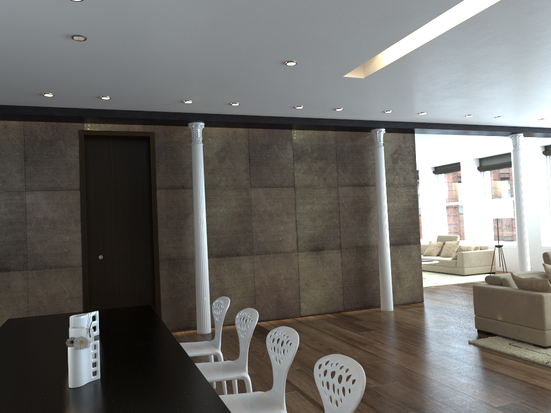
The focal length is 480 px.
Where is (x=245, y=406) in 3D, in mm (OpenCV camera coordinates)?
(-170, 1117, 2666)

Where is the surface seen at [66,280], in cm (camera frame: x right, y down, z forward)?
(-271, 97, 620)

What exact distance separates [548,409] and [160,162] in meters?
5.26

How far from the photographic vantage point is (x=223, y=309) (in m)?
3.93

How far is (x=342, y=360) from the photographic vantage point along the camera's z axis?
2.14 meters

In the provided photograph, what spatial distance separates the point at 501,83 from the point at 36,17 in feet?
16.1

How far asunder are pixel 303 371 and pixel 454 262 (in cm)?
802

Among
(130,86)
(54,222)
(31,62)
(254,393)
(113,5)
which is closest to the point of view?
(254,393)

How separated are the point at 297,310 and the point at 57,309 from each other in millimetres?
3364

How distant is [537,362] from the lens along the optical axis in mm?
4586

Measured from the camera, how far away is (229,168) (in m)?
7.04

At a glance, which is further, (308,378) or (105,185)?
(105,185)

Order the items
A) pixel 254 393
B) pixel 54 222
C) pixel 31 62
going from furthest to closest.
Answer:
pixel 54 222, pixel 31 62, pixel 254 393

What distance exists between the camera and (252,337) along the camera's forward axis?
6.15 metres

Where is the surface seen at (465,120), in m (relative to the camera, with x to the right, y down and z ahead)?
(3.08, -1.40, 7.74)

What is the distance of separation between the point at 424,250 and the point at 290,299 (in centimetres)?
734

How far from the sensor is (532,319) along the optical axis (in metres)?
5.11

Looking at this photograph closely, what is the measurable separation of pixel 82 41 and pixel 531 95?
5.50 meters

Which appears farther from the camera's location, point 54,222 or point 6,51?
point 54,222

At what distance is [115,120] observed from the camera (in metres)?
6.23

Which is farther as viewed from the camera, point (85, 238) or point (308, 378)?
point (85, 238)

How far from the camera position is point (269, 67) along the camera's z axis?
15.5ft

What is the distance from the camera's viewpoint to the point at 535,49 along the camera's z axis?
4.52 m
